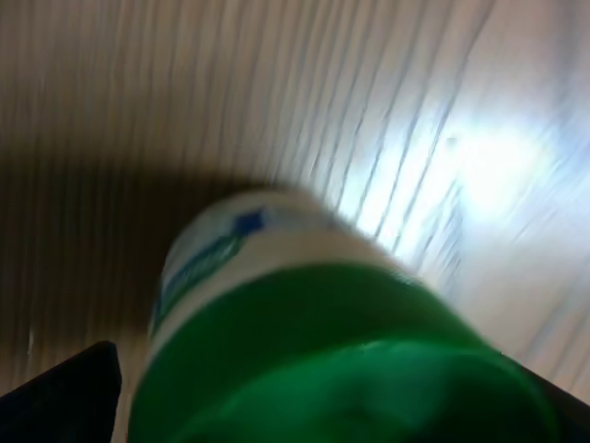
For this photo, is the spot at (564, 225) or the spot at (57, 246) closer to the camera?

spot at (57, 246)

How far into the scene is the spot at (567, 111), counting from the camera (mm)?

140

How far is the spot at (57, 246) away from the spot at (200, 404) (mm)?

82

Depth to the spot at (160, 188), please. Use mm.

113

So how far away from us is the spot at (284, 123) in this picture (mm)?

118

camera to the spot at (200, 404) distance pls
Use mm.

52

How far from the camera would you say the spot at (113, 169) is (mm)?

108

